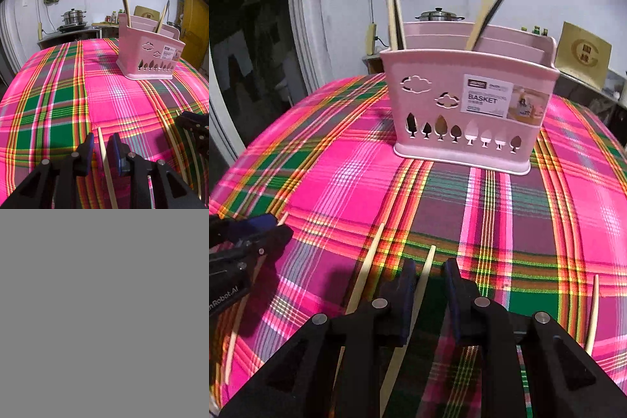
(1) Which is nearer to us in this shot, the spot at x=378, y=90 or the pale pink basket @ x=449, y=83?
Solution: the pale pink basket @ x=449, y=83
(2) I'd like the distance from the camera to the spot at x=514, y=63. [cm] A rough figure will do.
Solution: approximately 10 centimeters
(3) How far off is the pale pink basket @ x=449, y=83 from the chopsticks @ x=373, y=251? [cm] A rough figure will do.
Solution: approximately 14 centimeters
(4) More than 7 centimeters between the camera and the chopsticks @ x=373, y=251? Write 1 for yes and 0 for no.
Solution: 1
(5) The spot at x=441, y=316 or the spot at x=542, y=334, which one's closer?
Solution: the spot at x=542, y=334
(6) Which of the spot at x=357, y=136 and the spot at x=356, y=350 is at the front, depth-wise?
Solution: the spot at x=356, y=350
(7) Based on this photo, what's the distance between the spot at x=378, y=90 and the spot at x=542, y=334? [cm] A rough figure will do.
Solution: approximately 43 centimeters
